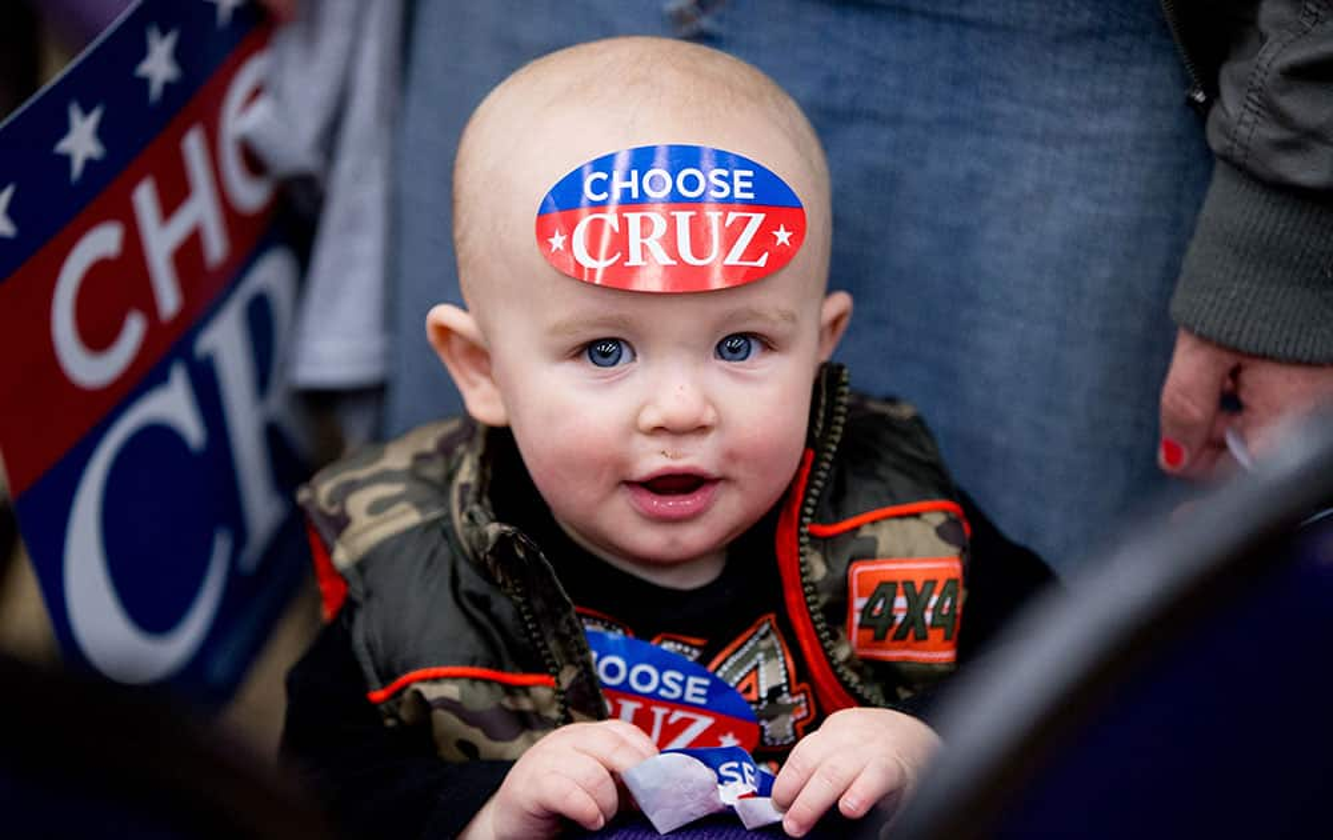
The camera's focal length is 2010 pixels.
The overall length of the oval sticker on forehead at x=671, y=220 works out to 9.3 cm.
